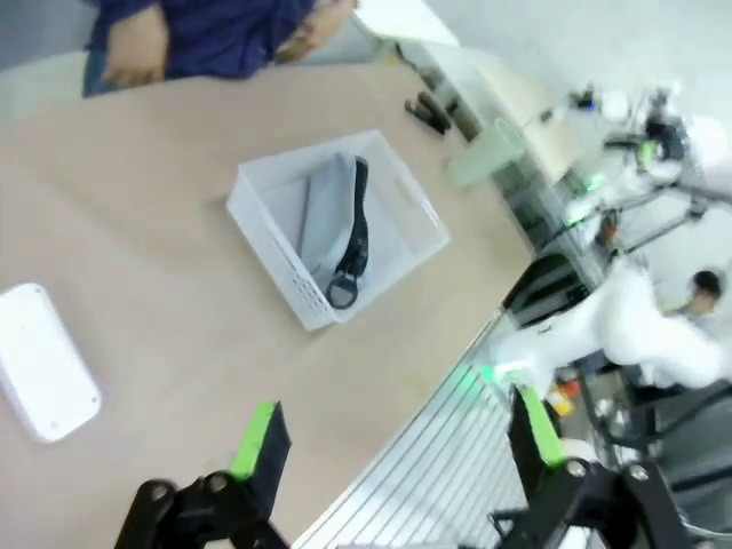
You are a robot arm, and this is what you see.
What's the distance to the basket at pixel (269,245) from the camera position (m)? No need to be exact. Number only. 0.49
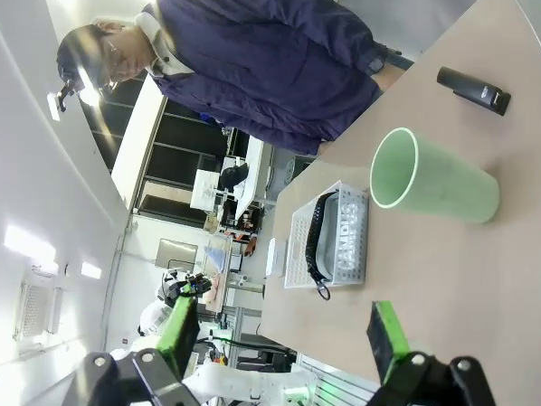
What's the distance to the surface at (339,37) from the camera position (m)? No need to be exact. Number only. 0.65
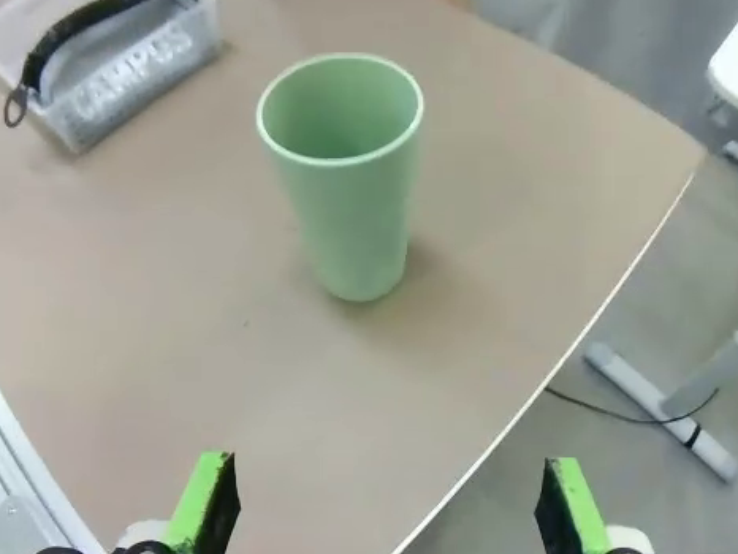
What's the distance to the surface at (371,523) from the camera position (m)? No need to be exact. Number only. 0.33
